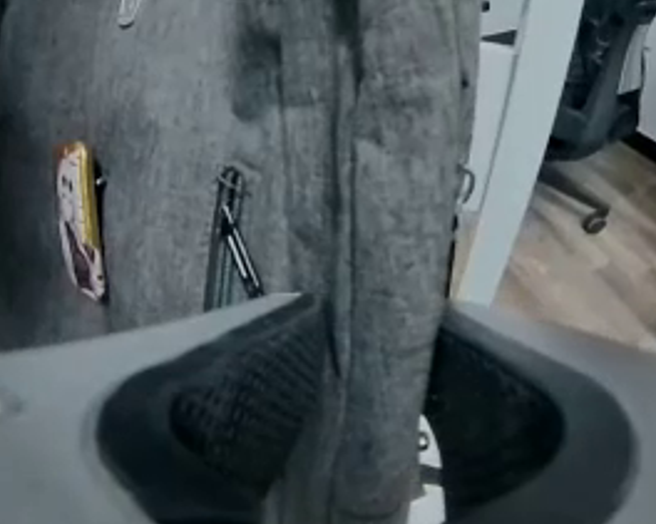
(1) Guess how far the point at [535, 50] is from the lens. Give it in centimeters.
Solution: around 13.6 cm
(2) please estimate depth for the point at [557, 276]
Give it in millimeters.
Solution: around 940 mm
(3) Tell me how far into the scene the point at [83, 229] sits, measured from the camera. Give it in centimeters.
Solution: around 15.7 cm
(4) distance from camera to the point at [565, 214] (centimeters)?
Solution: around 106.5 cm
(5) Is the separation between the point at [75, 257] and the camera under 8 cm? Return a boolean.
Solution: false
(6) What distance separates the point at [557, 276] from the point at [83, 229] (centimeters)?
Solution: around 106.3 cm
